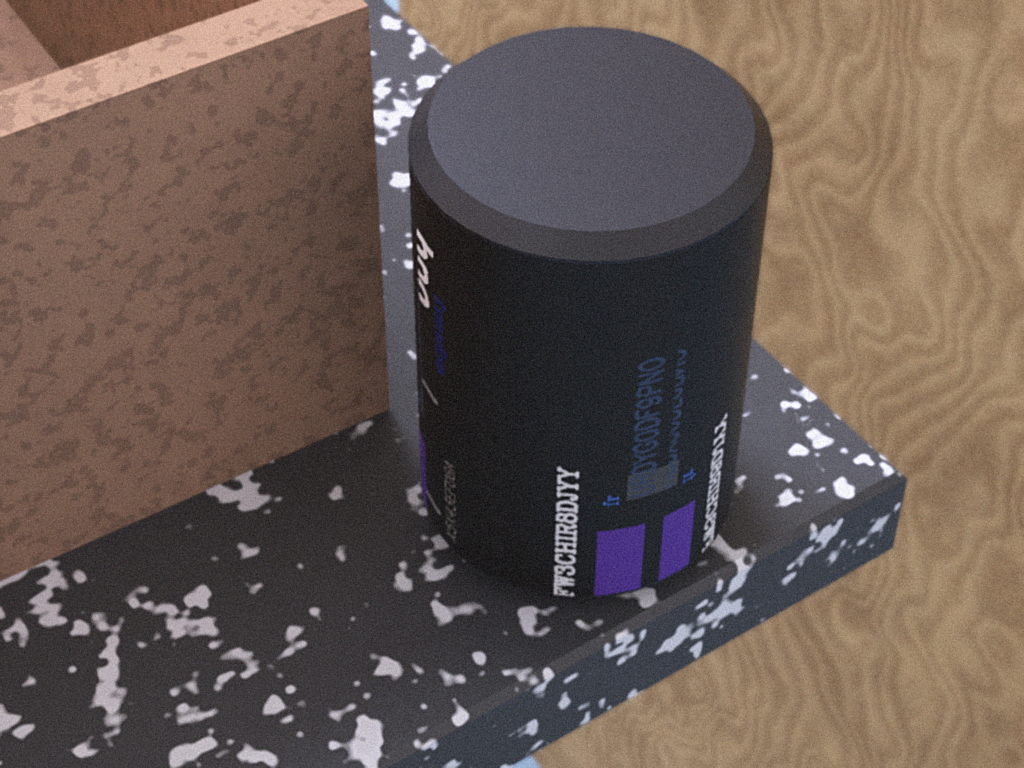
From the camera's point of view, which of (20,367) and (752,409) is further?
(752,409)

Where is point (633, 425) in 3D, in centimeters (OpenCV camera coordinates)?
(2.5, 0.9, 43.4)

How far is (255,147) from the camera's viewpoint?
441mm

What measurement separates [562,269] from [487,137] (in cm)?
3.6

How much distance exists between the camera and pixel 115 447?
1.554 feet

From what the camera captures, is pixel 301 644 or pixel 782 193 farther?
pixel 782 193

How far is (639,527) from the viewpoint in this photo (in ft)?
1.502

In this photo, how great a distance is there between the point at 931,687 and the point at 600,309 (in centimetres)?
67.9

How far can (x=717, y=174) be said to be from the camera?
1.351ft

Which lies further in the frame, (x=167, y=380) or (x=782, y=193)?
(x=782, y=193)

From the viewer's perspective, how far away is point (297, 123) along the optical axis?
1.454ft

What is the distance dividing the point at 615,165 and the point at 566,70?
0.032 meters

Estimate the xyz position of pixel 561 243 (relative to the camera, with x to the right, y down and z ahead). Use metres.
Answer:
(0.009, -0.027, 0.400)

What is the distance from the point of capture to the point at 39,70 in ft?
2.002

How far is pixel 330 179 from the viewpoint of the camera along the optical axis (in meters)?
0.459

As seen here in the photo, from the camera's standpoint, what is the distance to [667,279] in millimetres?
407

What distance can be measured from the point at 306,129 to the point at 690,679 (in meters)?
0.873
